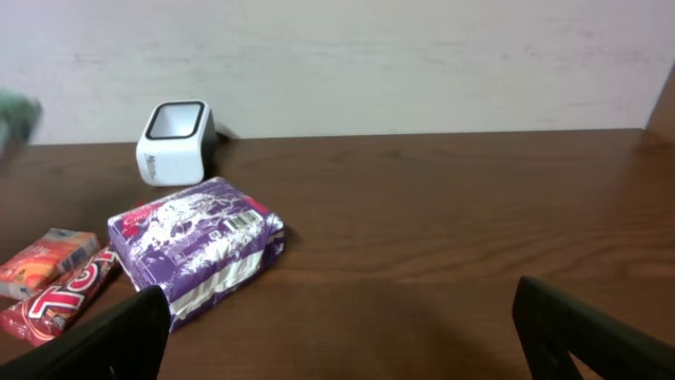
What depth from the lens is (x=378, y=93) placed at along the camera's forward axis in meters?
0.573

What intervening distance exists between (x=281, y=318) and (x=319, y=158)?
0.971 feet

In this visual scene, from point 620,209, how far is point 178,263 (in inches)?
18.79

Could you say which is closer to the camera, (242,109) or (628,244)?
(628,244)

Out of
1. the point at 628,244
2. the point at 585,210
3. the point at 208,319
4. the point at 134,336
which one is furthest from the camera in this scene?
the point at 585,210

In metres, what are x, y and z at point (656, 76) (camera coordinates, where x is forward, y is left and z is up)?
(0.561, -0.532, 0.185)

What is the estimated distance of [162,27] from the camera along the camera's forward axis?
1.706ft

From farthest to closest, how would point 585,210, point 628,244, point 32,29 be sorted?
1. point 32,29
2. point 585,210
3. point 628,244

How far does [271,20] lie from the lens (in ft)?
1.693

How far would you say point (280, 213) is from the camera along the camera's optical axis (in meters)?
0.414

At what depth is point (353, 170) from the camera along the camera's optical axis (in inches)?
19.64

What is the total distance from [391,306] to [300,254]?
108mm

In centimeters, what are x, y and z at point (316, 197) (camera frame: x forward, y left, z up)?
(44.1, 2.2, -1.2)

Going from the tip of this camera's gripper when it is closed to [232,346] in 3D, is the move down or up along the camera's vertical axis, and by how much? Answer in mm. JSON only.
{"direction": "down", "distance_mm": 88}

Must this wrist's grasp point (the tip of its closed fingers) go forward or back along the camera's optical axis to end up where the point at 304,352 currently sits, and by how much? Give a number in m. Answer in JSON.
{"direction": "forward", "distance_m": 0.165}

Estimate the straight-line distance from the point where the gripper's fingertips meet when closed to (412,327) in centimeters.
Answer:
20.5

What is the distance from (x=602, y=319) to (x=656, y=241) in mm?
394

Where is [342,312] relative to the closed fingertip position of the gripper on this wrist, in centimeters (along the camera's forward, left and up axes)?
(19.3, -0.7, -7.0)

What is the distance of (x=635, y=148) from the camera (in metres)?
0.536

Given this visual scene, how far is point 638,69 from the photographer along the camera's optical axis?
55.5cm

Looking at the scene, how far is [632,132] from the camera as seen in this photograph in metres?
0.588

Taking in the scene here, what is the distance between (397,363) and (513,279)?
5.56 inches

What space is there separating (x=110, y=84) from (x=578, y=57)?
2.515ft

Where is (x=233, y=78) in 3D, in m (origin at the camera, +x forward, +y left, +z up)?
(0.560, 0.165, 0.180)

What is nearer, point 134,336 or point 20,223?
point 134,336

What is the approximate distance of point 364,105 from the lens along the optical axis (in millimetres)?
583

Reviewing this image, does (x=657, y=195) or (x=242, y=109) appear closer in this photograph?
(x=657, y=195)
